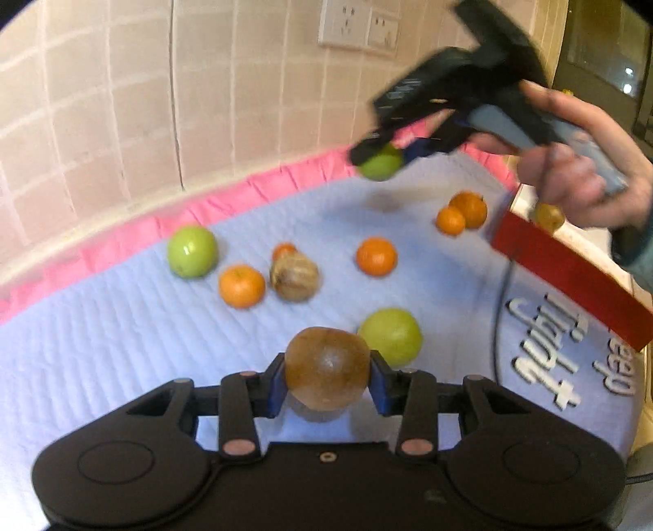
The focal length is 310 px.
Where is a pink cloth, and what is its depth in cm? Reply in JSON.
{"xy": [245, 196], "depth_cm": 38.6}
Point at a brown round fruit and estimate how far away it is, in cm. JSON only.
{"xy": [327, 364], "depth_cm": 12.4}
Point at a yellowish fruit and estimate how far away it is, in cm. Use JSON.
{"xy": [549, 217], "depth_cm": 39.5}
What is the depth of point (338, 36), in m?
0.341
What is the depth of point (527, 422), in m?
0.060
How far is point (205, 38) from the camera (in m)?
0.244
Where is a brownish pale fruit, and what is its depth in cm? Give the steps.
Location: (295, 276)
Edges: (276, 259), (312, 295)
Size in pixels = √((312 - 276)² + (295 - 259)²) = 51 px
True size ≈ 4.5 cm
Distance from the camera = focal length · true size / size in pixels = 310 · 4.5 / 51 = 27.4 cm
